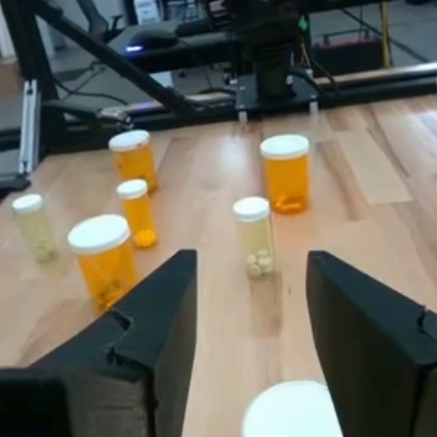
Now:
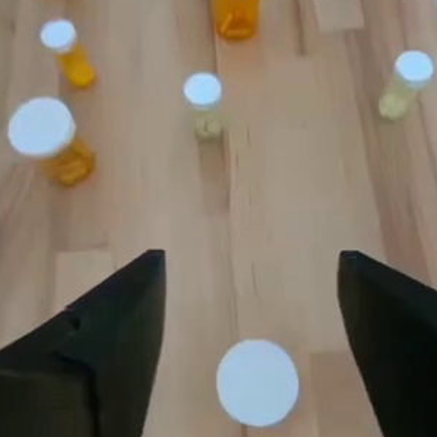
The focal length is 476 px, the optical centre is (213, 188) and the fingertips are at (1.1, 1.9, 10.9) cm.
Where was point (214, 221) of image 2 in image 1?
[262, 342]
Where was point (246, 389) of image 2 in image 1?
[278, 432]
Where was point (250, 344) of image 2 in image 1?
[286, 385]
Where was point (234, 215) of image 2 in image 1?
[285, 334]
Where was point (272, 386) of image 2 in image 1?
[314, 430]
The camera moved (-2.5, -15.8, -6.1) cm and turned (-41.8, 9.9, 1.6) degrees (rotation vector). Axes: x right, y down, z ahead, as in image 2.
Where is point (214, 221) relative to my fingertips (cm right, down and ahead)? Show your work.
Match in image 1: (262, 342)
Lens distortion: small
Corrected for the turn = (262, 342) rotated by (41.8, -9.9, -1.6) degrees = (175, -24)
Shift in y = -24 − 221 = -245 px
Pixels from centre = -24 − 188 = -212 px
Depth = (focal length × move down − pixels from centre × move ahead) ÷ shift = (476 × (-15.8) − (-212) × (-6.1)) ÷ (-245) = (-7520.8 − 1293.2) ÷ (-245) = -8814 ÷ (-245) = 36.0 cm
Right of the camera = (x − centre x) × depth ÷ focal length = (214 − 213) × 36.0 ÷ 476 = 0.1 cm
Down from the camera = (y − centre y) × depth ÷ focal length = (221 − 188) × 36.0 ÷ 476 = 2.5 cm
From the fingertips = (right, down, depth) − fingertips = (0.1, 2.5, 36.0) − (1.1, 1.9, 10.9) = (-1.0, 0.6, 25.1) cm
Is that point where the fingertips would close? no
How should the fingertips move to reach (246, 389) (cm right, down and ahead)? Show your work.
Match in image 1: (278, 432)
Lens distortion: small
Corrected for the turn = (278, 432) rotated by (41.8, -9.9, -1.6) degrees = (191, 62)
Shift in y = 62 − 389 = -327 px
Pixels from centre = 62 − 188 = -126 px
Depth = (focal length × move down − pixels from centre × move ahead) ÷ shift = (476 × (-15.8) − (-126) × (-6.1)) ÷ (-327) = (-7520.8 − 768.6) ÷ (-327) = -8289.4 ÷ (-327) = 25.3 cm
Right of the camera = (x − centre x) × depth ÷ focal length = (246 − 213) × 25.3 ÷ 476 = 1.8 cm
Down from the camera = (y − centre y) × depth ÷ focal length = (389 − 188) × 25.3 ÷ 476 = 10.7 cm
From the fingertips = (right, down, depth) − fingertips = (1.8, 10.7, 25.3) − (1.1, 1.9, 10.9) = (0.7, 8.8, 14.4) cm
Is that point where the fingertips would close? no
